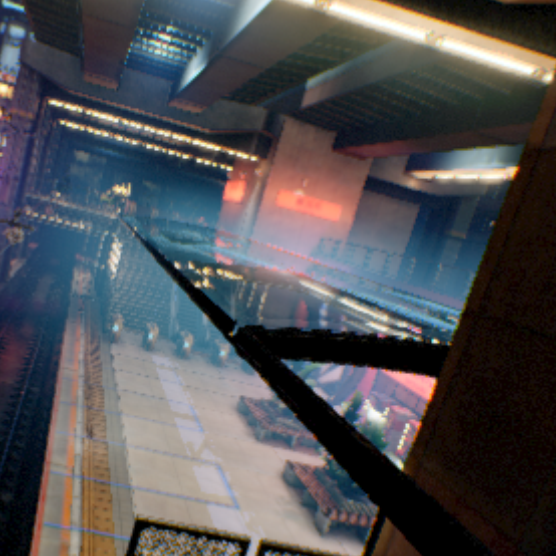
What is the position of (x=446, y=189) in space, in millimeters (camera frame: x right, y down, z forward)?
(10909, -5704, 48493)

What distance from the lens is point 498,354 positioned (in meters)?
5.96

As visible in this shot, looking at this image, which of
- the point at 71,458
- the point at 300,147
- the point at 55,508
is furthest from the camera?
the point at 300,147

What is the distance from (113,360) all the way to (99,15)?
49.3 feet

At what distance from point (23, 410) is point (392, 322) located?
17.2 m

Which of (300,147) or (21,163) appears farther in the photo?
(300,147)

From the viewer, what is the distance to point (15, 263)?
51123 mm

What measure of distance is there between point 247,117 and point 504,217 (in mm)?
38827

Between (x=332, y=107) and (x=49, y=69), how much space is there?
1743 cm

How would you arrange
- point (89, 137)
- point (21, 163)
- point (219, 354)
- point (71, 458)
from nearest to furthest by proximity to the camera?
point (71, 458), point (219, 354), point (21, 163), point (89, 137)

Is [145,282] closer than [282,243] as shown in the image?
Yes

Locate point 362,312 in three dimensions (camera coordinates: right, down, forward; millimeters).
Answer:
(1366, 656, 11805)

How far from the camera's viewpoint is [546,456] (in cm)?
513

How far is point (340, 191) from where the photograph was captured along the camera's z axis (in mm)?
45963

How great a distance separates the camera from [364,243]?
5019 centimetres

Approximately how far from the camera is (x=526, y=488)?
520 centimetres

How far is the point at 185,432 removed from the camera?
23164 mm

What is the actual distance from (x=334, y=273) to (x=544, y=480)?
1806cm

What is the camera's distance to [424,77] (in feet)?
95.4

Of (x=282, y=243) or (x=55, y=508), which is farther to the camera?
(x=282, y=243)

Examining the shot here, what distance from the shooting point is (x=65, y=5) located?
2932 centimetres

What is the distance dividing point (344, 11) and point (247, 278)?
568 centimetres

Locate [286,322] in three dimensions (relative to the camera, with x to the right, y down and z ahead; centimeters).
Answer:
(26, 327, 4617)
